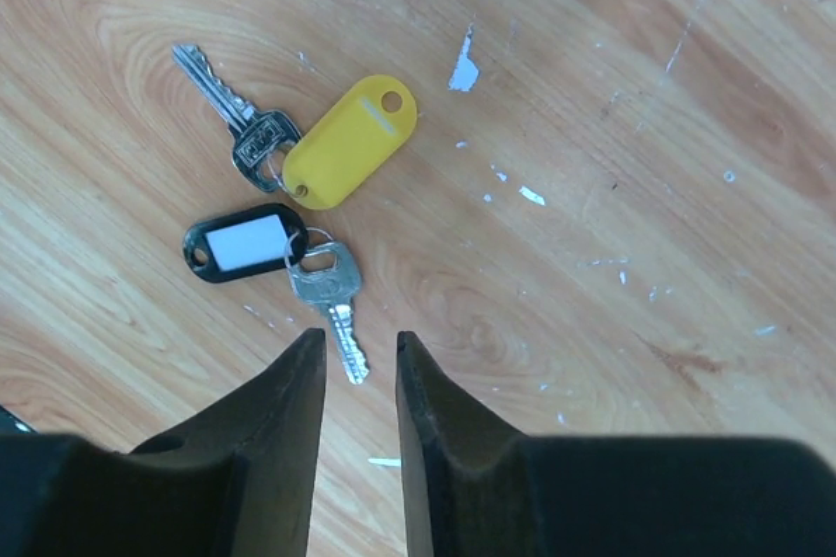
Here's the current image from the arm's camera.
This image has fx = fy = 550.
[request] Is a small rightward camera yaw a good way to centre the black key tag located at (x=241, y=244)?
[reply] no
[request] Scanning the photo from the right edge inward, does the black key tag located at (x=241, y=244) show up later than the yellow-tagged key located at (x=373, y=121)?
[reply] yes
[request] If this photo were rotated 180 degrees, which would then sit nearer the bottom edge, the yellow-tagged key located at (x=373, y=121) or the black key tag located at (x=241, y=244)?
[reply] the yellow-tagged key
[request] Sweeping your gaze down the frame from its upper edge, which would you notice first, the black key tag located at (x=241, y=244) or the yellow-tagged key located at (x=373, y=121)?
[reply] the yellow-tagged key
